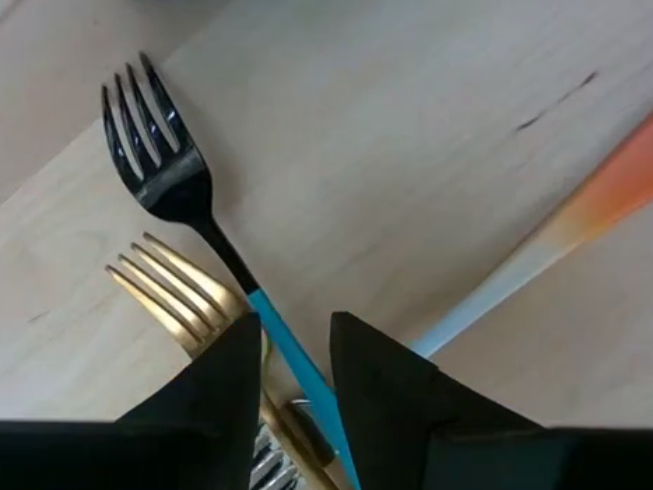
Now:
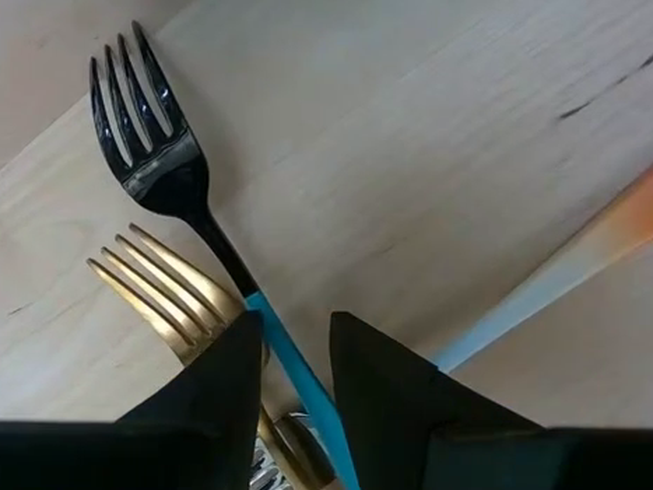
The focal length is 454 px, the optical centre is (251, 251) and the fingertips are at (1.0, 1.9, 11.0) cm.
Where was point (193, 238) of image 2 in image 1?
[200, 243]
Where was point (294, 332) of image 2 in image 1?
[295, 327]
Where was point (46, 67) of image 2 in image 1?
[62, 95]
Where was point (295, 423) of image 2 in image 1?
[297, 410]
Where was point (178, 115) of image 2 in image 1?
[184, 133]
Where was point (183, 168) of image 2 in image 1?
[189, 181]
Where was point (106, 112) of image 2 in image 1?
[118, 133]
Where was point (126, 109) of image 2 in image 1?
[137, 130]
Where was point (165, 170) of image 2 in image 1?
[173, 182]
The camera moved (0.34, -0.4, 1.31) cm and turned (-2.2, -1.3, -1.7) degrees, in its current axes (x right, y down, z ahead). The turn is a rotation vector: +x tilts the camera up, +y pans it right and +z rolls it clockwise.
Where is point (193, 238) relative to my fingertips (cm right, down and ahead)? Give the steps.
Same point in image 1: (200, 243)
Lens distortion: small
Corrected for the turn = (200, 243) rotated by (2.2, 1.3, 1.7) degrees = (211, 224)
Shift in x = 211 − 193 = 18 px
Pixels from centre = 211 − 251 = -40 px
Depth = (focal length × move right − pixels from centre × move ahead) ÷ shift = (454 × 0.34 − (-40) × 1.31) ÷ 18 = (154.36 − (-52.4)) ÷ 18 = 206.76 ÷ 18 = 11.5 cm
Right of the camera = (x − centre x) × depth ÷ focal length = (193 − 251) × 11.5 ÷ 454 = -1.5 cm
Down from the camera = (y − centre y) × depth ÷ focal length = (238 − 251) × 11.5 ÷ 454 = -0.3 cm
From the fingertips = (right, down, depth) − fingertips = (-1.5, -0.3, 11.5) − (1.0, 1.9, 11.0) = (-2.5, -2.2, 0.5) cm
Between the fingers? no
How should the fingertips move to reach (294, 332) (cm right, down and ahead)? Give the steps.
Same point in image 1: (295, 327)
Lens distortion: small
Corrected for the turn = (295, 327) rotated by (2.2, 1.3, 1.7) degrees = (303, 311)
Shift in y = 311 − 332 = -21 px
Pixels from centre = 311 − 251 = 60 px
Depth = (focal length × move down − pixels from centre × move ahead) ÷ shift = (454 × (-0.4) − 60 × 1.31) ÷ (-21) = (-181.6 − 78.6) ÷ (-21) = -260.2 ÷ (-21) = 12.4 cm
Right of the camera = (x − centre x) × depth ÷ focal length = (294 − 251) × 12.4 ÷ 454 = 1.2 cm
Down from the camera = (y − centre y) × depth ÷ focal length = (332 − 251) × 12.4 ÷ 454 = 2.2 cm
From the fingertips = (right, down, depth) − fingertips = (1.2, 2.2, 12.4) − (1.0, 1.9, 11.0) = (0.2, 0.3, 1.4) cm
Between the fingers? maybe
